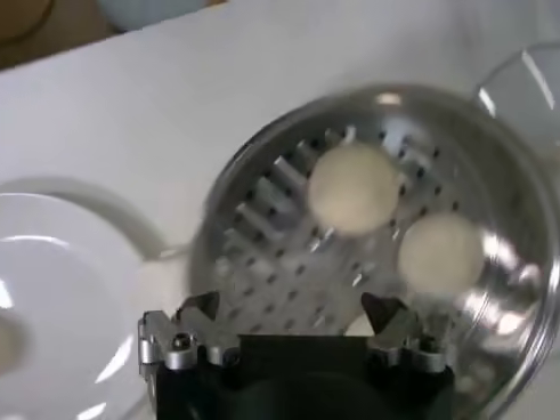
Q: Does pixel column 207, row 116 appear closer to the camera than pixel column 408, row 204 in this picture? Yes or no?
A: No
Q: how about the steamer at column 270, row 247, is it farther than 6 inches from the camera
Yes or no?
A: Yes
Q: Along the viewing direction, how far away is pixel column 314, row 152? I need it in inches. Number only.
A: 12.8
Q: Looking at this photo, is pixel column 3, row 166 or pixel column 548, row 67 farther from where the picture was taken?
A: pixel column 548, row 67
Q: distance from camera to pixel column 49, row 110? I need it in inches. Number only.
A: 16.6
